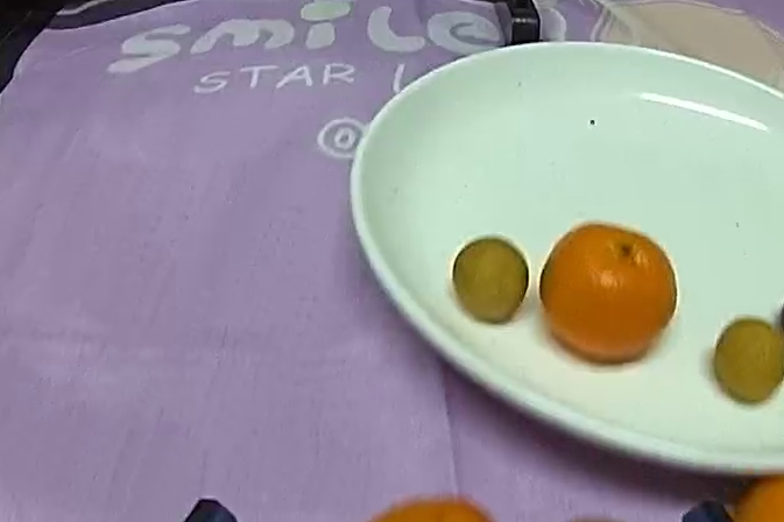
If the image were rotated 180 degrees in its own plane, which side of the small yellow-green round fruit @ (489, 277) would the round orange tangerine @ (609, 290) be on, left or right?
left

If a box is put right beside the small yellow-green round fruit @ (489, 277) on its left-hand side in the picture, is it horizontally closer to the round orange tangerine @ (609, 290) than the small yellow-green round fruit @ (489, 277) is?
no

